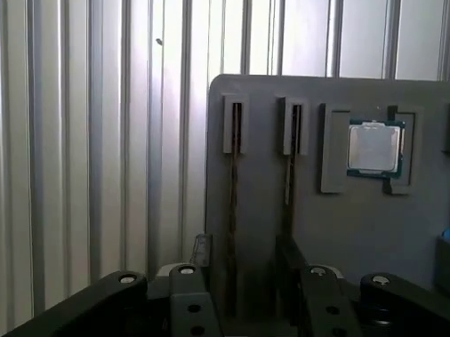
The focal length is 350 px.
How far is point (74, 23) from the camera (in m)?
0.229
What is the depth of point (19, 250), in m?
0.242
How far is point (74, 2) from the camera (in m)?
0.227
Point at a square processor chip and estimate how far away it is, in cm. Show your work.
Pixel: (373, 140)
Opposite edges: (347, 147), (402, 149)
Size in pixels = √((402 − 347)² + (149 − 147)²) = 55 px
Actual size ≈ 3.4 cm
Depth = focal length × actual size / size in pixels = 350 × 3.4 / 55 = 21.6 cm
